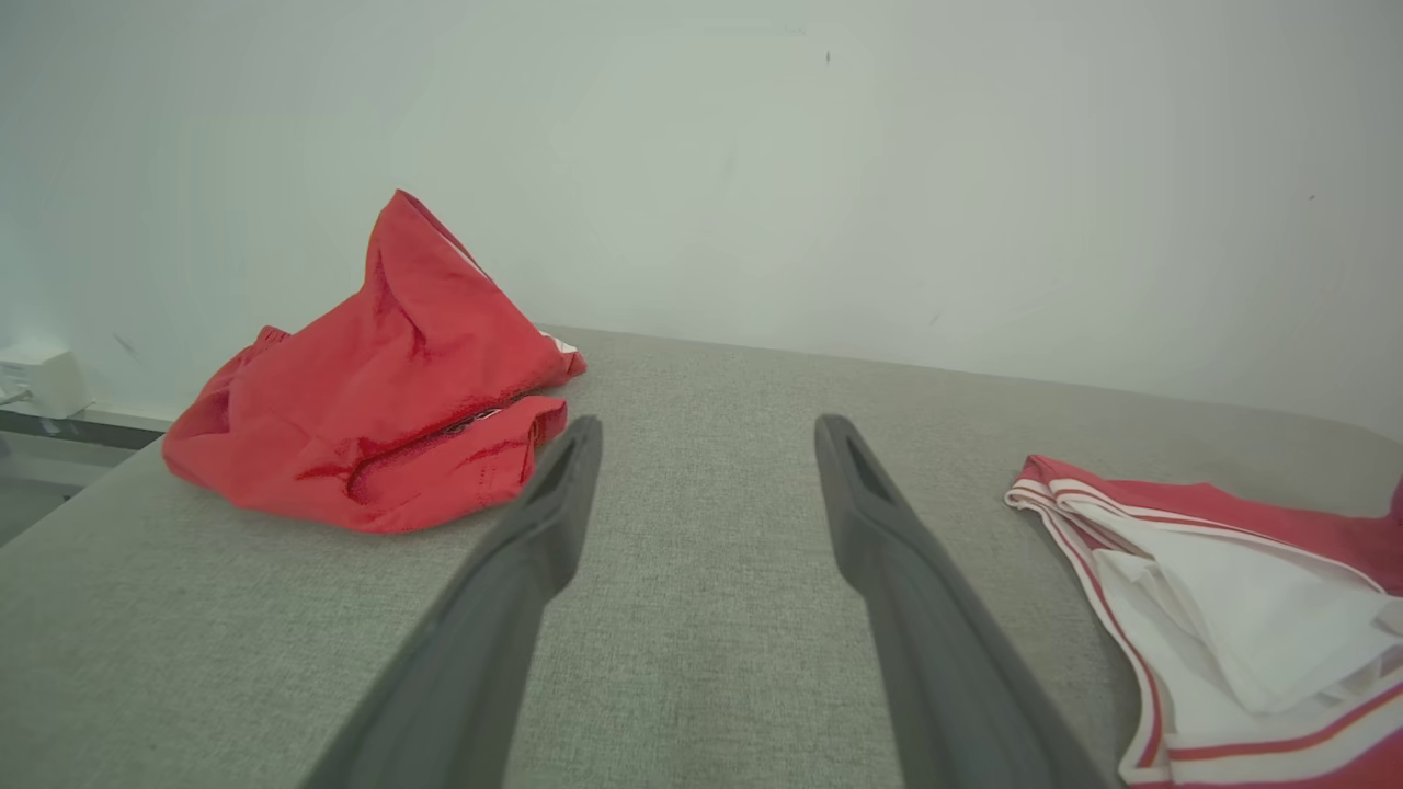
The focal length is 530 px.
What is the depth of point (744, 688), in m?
0.20
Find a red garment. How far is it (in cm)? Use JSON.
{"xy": [329, 434], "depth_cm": 23.8}
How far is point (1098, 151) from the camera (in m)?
0.54
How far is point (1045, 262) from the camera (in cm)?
59.3
